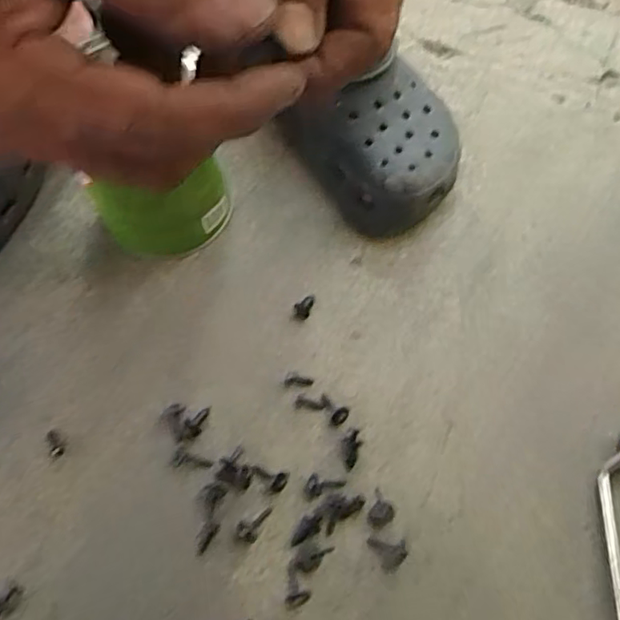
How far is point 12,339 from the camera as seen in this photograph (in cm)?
47.0

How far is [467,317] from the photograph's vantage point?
0.47 meters

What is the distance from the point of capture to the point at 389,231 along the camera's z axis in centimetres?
47.7

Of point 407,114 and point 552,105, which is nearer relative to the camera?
point 407,114

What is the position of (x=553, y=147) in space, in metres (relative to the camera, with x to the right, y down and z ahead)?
(0.214, -0.142, 0.531)

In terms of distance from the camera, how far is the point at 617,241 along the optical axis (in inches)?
19.35

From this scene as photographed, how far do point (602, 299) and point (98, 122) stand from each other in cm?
42.2

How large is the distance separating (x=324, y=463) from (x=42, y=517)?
19.8 cm

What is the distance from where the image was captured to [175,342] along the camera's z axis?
0.46 m

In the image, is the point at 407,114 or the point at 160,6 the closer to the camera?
the point at 160,6

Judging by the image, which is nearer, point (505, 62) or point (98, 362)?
point (98, 362)

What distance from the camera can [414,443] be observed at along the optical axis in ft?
1.42

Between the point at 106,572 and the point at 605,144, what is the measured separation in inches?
20.65

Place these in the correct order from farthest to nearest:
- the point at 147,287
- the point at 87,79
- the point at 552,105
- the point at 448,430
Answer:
1. the point at 552,105
2. the point at 147,287
3. the point at 448,430
4. the point at 87,79

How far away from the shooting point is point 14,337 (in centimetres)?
47.1

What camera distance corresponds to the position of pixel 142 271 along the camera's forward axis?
1.589ft

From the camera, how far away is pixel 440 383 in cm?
44.9

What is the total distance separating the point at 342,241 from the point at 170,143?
0.33m

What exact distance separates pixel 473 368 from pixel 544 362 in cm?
5.4

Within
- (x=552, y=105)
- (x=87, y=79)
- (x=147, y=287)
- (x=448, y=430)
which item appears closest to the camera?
(x=87, y=79)

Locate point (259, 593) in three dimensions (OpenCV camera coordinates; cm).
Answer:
(-3.3, 18.6, 39.7)

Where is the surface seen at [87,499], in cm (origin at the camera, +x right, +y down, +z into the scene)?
(-15.4, 13.1, 41.9)

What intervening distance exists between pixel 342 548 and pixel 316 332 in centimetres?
15.6
